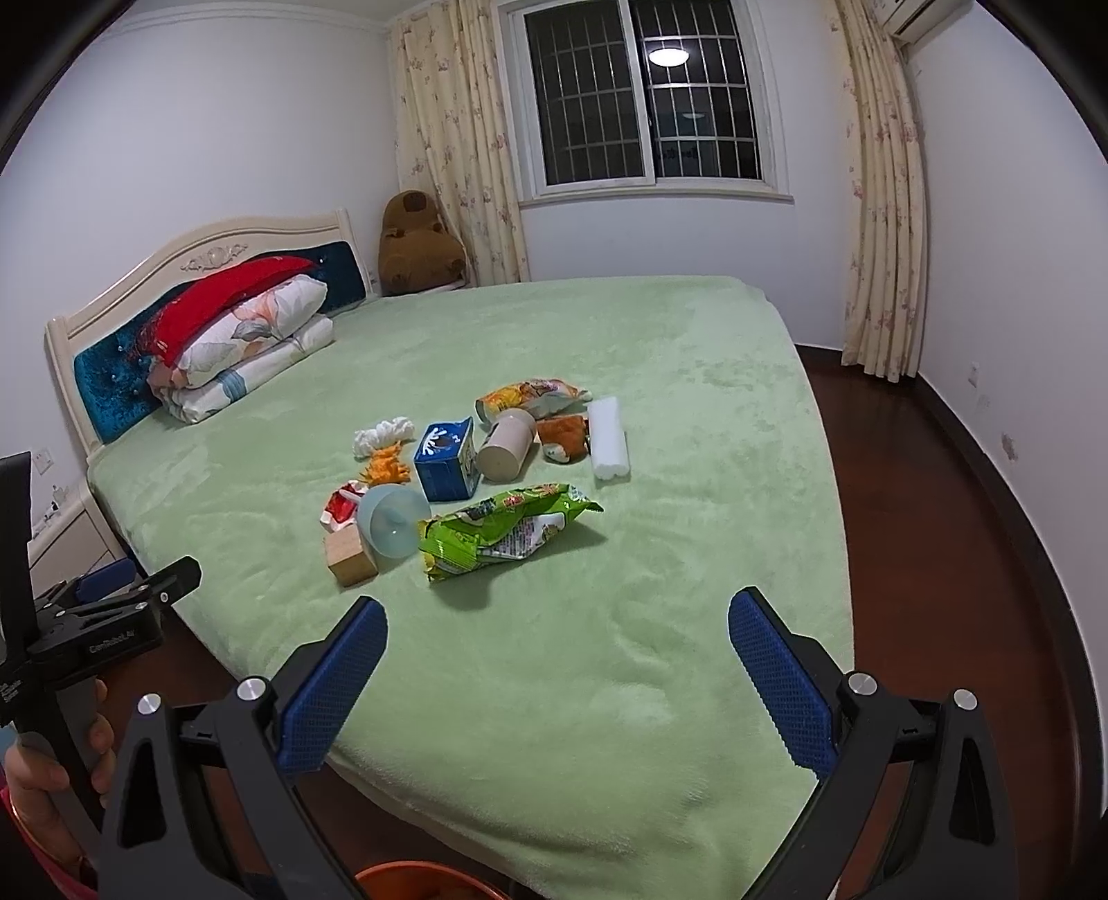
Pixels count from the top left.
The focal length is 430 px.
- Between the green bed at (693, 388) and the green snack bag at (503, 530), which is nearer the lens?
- Looks like the green snack bag.
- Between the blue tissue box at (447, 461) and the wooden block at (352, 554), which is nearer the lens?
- Looks like the wooden block.
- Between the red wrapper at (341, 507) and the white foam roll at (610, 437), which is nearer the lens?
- Looks like the red wrapper.
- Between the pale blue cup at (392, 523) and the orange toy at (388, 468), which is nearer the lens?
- Looks like the pale blue cup.
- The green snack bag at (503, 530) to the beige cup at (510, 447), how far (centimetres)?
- That's roughly 13.1 cm.
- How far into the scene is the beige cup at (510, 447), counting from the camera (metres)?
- About 0.425 m from the camera.
